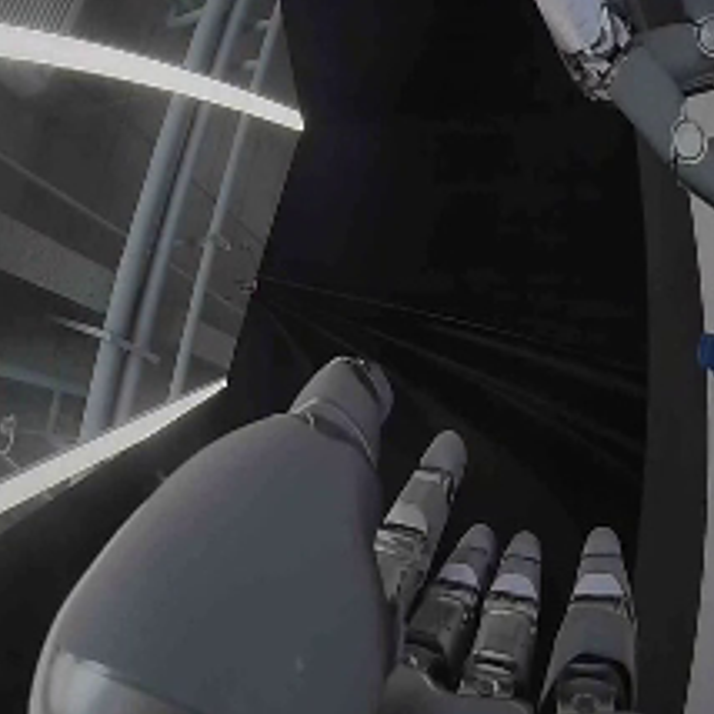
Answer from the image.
Q1. please estimate depth for point x=548, y=185
(Unit: cm) Leave out the unit.
A1. 124.1

Q2. For point x=522, y=488 and point x=655, y=418, whose distance to the camera is larger?
A2. point x=522, y=488

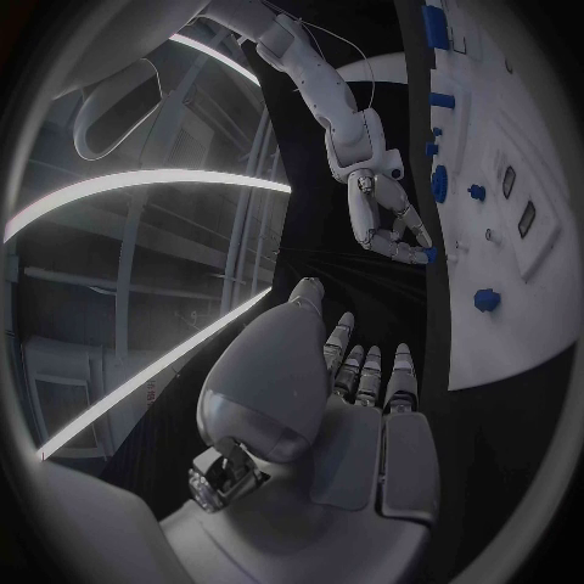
Q3. please estimate depth for point x=252, y=170
(Unit: cm) Leave out the unit.
A3. 212.9

Q4. For point x=197, y=369 and point x=169, y=197, whose distance to the camera is larger?
A4. point x=169, y=197

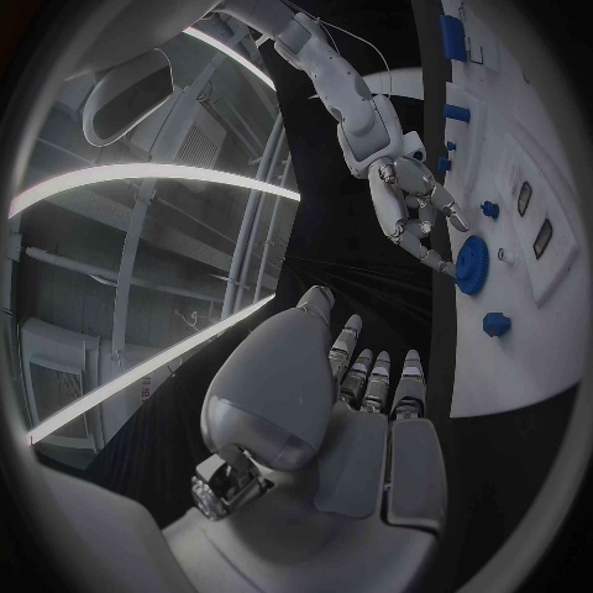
Q5. please estimate depth for point x=204, y=131
(Unit: cm) Leave out the unit.
A5. 168.2

Q6. For point x=400, y=356 and point x=302, y=220, whose distance to the camera is larger?
A6. point x=302, y=220

